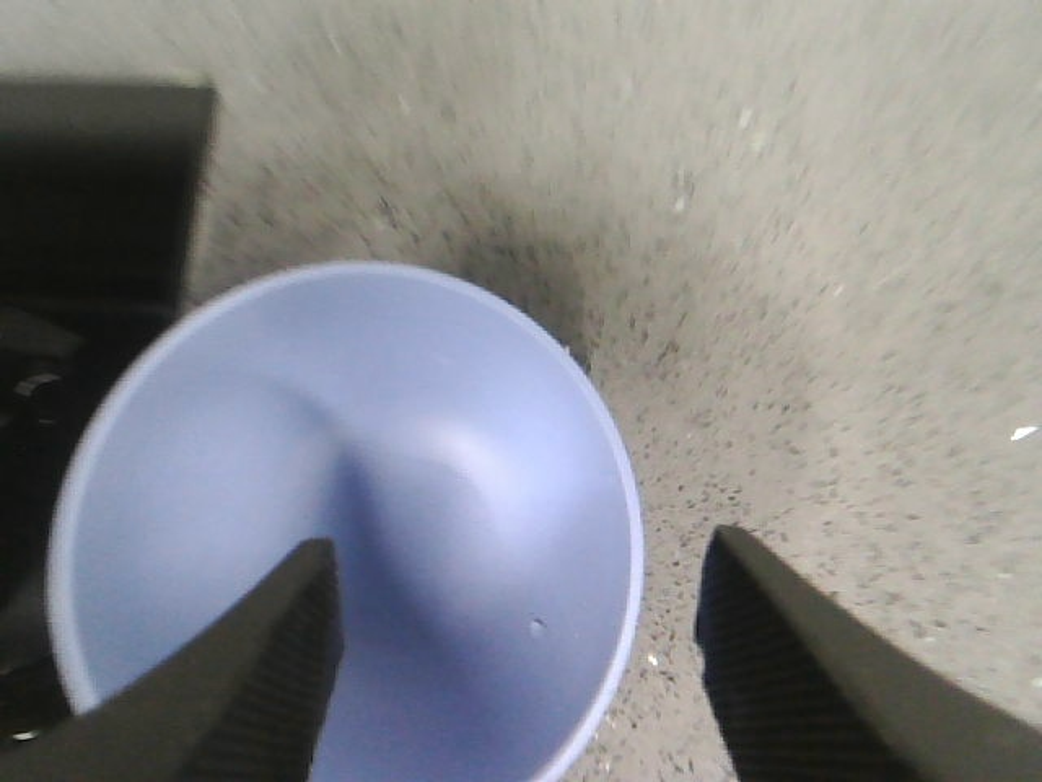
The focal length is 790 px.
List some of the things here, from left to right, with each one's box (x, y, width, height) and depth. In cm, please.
- black plastic object: [0, 78, 215, 678]; 31.3 cm
- light purple bowl: [49, 262, 594, 520]; 25.8 cm

